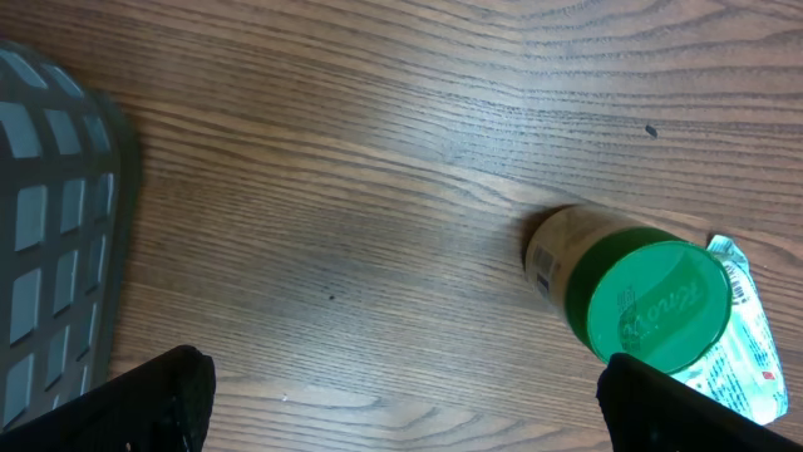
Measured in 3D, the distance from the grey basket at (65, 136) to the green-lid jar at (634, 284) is 9 inches.
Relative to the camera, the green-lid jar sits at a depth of 7 inches.
